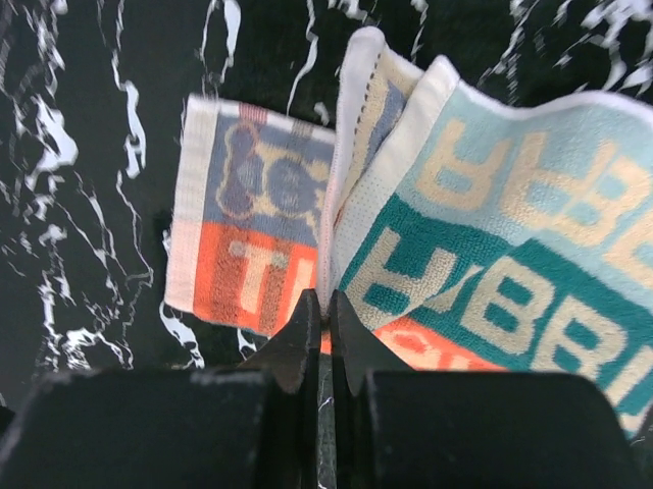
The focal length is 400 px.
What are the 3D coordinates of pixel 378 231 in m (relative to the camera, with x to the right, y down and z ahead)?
(0.023, -0.008, 0.198)

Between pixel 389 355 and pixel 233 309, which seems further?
pixel 233 309

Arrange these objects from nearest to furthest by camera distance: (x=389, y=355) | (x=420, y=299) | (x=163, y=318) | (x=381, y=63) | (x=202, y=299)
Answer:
(x=389, y=355) < (x=381, y=63) < (x=420, y=299) < (x=202, y=299) < (x=163, y=318)

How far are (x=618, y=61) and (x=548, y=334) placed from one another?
0.444 feet

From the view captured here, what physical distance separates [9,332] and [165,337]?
0.426ft

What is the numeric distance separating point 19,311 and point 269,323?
197 millimetres

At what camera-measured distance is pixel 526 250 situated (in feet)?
0.65

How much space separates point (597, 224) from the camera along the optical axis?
0.19 metres

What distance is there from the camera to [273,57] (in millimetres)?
204

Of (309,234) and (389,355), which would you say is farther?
(309,234)

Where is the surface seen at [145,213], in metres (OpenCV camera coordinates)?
(-0.114, -0.022, 0.244)

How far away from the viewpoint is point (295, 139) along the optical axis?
8.01 inches

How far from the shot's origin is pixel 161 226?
0.805 feet

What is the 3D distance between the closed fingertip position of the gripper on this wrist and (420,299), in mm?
75

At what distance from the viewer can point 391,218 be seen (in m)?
0.20

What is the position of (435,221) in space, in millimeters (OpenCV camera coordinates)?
(51, -13, 197)

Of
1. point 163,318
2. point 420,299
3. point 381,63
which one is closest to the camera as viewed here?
point 381,63

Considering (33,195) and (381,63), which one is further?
(33,195)

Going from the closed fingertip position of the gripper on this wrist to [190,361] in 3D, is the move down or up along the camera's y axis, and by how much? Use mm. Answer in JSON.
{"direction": "down", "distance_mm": 58}

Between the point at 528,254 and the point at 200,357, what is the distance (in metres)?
0.21

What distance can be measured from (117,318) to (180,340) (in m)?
0.05

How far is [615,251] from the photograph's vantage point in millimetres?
194

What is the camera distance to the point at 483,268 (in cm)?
20.1

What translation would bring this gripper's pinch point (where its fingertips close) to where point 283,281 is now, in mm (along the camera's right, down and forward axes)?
(-25, -1, 80)

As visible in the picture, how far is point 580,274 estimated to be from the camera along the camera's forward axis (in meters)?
0.20

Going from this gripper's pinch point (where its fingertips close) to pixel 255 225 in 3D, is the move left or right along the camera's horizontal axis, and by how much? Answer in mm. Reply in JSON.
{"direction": "left", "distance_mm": 40}

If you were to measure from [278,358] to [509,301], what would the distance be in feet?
0.53
